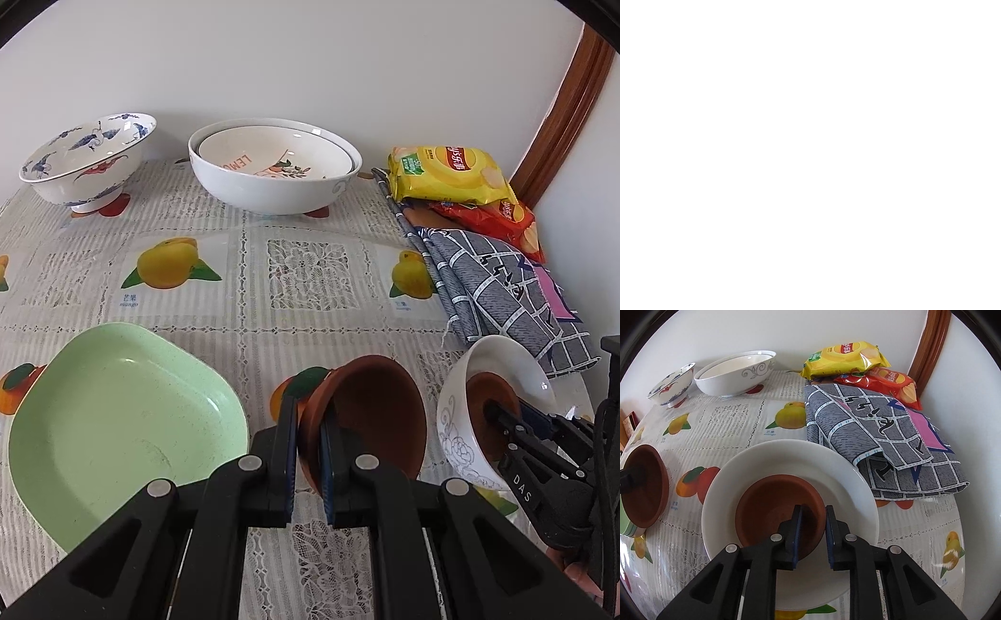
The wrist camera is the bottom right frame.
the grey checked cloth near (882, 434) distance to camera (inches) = 7
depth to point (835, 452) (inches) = 4
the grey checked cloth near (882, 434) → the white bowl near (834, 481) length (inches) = 5
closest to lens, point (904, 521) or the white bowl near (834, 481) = white bowl near (834, 481)
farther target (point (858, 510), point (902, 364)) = point (902, 364)
